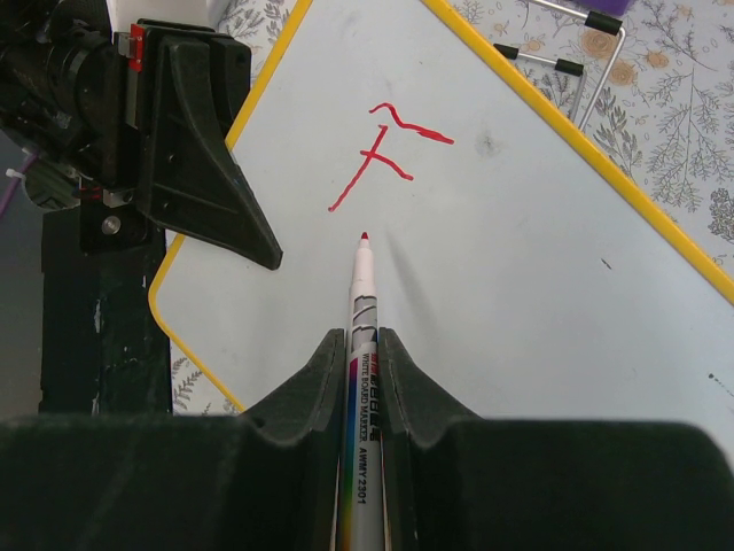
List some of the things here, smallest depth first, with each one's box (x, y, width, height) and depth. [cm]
whiteboard with yellow edge: [150, 0, 584, 457]; 20.1 cm
purple object: [0, 154, 38, 64]; 46.6 cm

